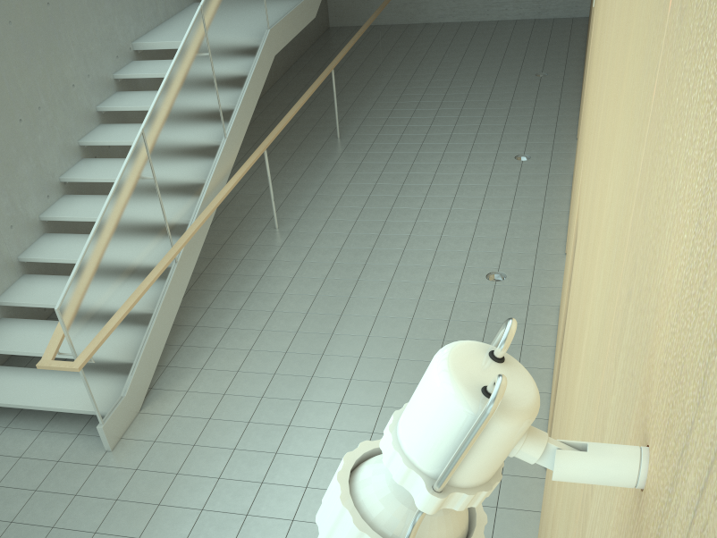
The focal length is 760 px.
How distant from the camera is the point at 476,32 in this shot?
15.2 metres

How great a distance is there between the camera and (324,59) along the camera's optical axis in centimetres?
1456

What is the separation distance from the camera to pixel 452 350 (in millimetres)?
465

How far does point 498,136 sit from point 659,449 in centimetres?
1048

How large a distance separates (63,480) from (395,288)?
3.50 m

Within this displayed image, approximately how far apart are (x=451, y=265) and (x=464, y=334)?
1.24m

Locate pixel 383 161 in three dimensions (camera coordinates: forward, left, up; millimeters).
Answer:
(10241, -309, 1235)

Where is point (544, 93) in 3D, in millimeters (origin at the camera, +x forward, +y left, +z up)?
(11962, -2590, 2295)

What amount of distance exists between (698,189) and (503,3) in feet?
52.5

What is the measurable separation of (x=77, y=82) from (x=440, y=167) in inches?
161

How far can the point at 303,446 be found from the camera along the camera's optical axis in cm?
542

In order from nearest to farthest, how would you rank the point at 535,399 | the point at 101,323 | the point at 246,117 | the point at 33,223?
the point at 535,399
the point at 101,323
the point at 33,223
the point at 246,117

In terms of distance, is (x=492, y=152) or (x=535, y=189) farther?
(x=492, y=152)

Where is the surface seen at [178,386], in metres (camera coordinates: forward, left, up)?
(6.24, 1.47, -0.92)

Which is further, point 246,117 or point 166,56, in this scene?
point 166,56

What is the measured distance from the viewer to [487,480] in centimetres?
47

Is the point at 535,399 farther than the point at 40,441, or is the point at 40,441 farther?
the point at 40,441

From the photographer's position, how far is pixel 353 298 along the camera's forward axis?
728 cm

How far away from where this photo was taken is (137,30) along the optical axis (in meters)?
9.38

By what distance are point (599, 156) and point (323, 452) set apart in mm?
3807

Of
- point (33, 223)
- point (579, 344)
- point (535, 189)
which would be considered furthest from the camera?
point (535, 189)

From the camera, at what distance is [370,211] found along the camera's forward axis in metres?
8.96

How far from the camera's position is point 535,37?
14.6 meters
